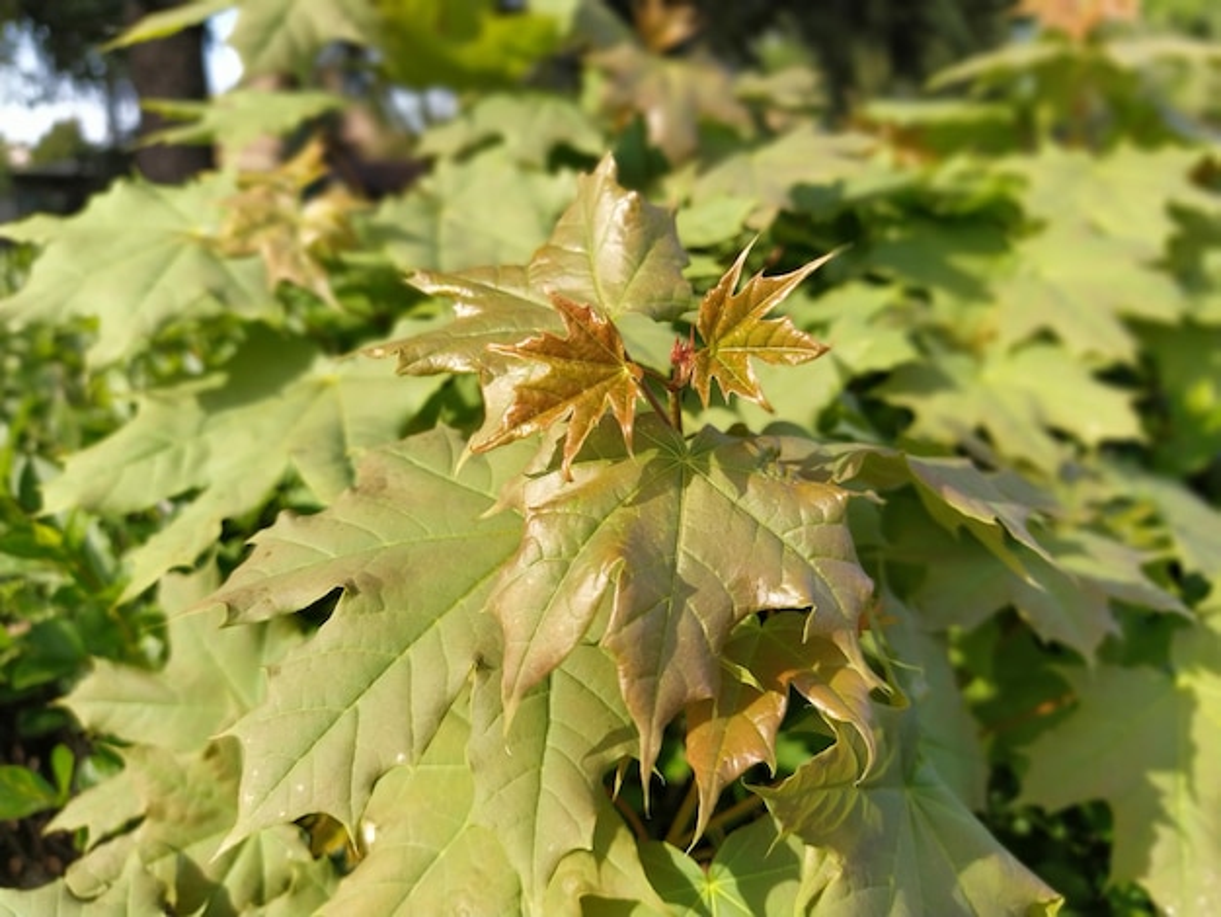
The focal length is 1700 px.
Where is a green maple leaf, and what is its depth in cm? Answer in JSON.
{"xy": [369, 627], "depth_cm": 41.3}
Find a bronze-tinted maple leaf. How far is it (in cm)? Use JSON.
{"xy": [767, 701], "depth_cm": 40.3}
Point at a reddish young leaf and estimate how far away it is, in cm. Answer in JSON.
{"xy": [669, 564], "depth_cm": 39.3}
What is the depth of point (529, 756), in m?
0.410
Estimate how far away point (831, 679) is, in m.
0.404
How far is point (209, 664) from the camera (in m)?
0.506
